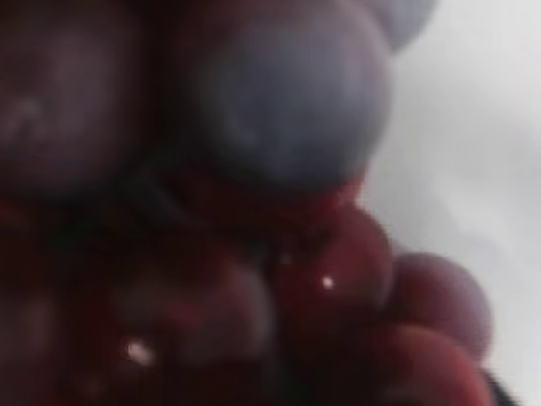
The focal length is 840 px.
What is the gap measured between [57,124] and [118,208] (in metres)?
0.014

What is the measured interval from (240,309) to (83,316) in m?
0.016

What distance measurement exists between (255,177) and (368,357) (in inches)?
1.03

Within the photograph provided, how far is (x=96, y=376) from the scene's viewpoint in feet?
0.279

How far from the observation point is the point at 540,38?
11.1 centimetres

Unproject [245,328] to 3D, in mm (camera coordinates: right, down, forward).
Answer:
(-3, 13, 88)

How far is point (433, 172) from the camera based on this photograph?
11.8cm

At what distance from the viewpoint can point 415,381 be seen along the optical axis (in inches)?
3.63

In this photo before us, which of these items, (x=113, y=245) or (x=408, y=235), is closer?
(x=113, y=245)

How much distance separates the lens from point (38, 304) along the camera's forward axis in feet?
0.268

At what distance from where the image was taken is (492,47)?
0.365 ft

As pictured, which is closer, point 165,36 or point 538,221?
point 165,36

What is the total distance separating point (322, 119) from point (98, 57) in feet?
0.072

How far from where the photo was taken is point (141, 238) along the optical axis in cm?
9.0

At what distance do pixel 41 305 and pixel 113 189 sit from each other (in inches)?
0.53

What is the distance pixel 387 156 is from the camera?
117 millimetres

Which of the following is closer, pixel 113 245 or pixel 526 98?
pixel 113 245

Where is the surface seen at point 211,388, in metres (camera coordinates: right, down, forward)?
(-0.006, 0.019, 0.087)

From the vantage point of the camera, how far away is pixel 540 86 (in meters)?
0.113

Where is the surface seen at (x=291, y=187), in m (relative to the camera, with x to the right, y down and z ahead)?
(0.002, -0.002, 0.084)
